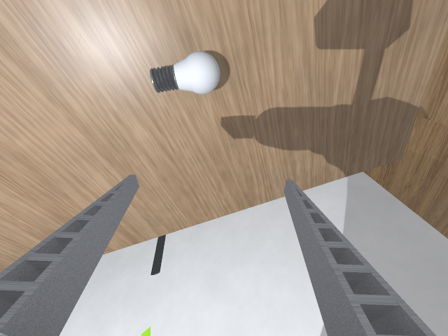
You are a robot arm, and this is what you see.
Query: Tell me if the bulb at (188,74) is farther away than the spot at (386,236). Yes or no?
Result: no
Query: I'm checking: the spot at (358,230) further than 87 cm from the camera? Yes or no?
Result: no
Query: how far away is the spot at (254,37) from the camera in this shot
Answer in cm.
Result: Looks like 20.5 cm.
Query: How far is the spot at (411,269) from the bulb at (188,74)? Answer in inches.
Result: Roughly 18.8 in in a straight line.
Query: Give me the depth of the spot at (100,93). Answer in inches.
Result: That's 8.6 in.
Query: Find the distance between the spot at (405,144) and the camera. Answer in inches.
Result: Close to 13.0 in.
